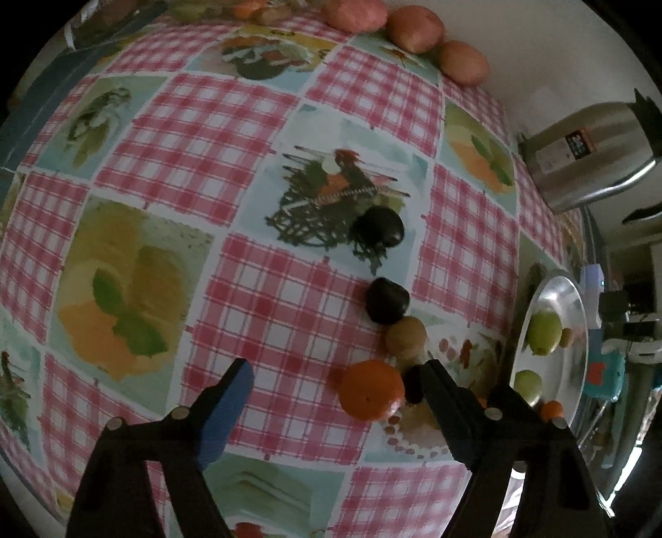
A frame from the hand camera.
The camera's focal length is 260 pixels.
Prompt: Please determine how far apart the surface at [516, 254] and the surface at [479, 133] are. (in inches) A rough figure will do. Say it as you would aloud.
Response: Six inches

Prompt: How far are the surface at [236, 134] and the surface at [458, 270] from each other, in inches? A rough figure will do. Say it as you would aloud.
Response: Eight inches

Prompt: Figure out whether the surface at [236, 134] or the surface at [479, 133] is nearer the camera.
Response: The surface at [236, 134]

